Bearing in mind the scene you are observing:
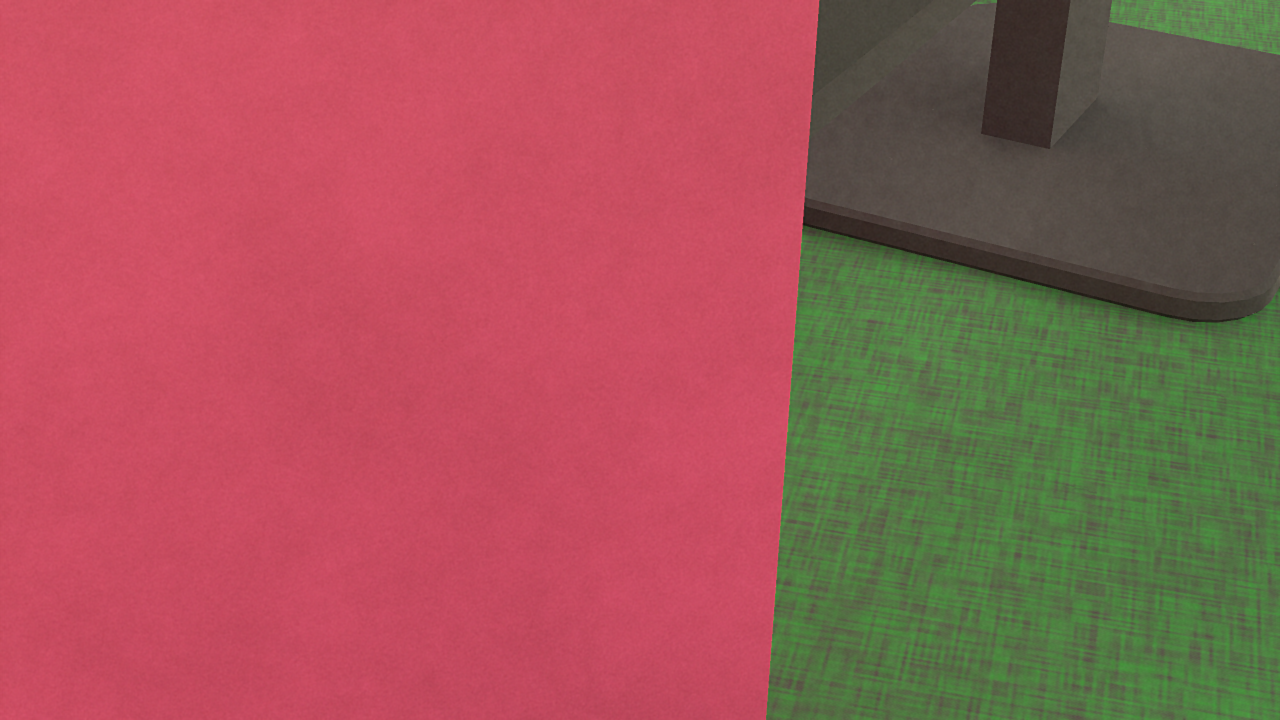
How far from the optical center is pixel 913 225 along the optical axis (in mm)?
630

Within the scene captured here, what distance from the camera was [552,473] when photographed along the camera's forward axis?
11.64 inches

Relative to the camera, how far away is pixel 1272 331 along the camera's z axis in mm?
596

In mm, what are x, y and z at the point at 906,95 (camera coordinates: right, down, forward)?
(97, -96, 724)

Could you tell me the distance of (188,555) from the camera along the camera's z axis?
0.922ft

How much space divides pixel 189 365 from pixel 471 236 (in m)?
0.04

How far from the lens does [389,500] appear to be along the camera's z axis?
11.34 inches

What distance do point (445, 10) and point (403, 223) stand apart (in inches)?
1.18

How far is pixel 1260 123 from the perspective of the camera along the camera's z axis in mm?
709

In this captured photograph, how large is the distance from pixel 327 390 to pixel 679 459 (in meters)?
0.06

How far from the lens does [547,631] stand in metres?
0.31

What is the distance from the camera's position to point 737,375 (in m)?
0.30

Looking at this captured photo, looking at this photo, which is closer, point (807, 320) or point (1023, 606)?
point (1023, 606)

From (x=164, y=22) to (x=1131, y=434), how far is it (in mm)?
361

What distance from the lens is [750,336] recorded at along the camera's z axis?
0.30 m

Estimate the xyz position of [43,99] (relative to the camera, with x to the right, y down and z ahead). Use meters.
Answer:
(-0.073, -0.032, 0.243)

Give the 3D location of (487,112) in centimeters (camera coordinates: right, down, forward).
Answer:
(-2.0, -3.3, 26.3)

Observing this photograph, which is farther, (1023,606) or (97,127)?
(1023,606)

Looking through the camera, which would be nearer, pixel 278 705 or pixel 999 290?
pixel 278 705

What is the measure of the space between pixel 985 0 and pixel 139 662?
0.63 m

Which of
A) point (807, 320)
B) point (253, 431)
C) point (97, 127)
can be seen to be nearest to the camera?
point (97, 127)

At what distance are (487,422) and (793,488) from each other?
0.24 meters

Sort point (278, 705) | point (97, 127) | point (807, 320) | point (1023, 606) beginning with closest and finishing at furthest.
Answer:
point (97, 127) < point (278, 705) < point (1023, 606) < point (807, 320)
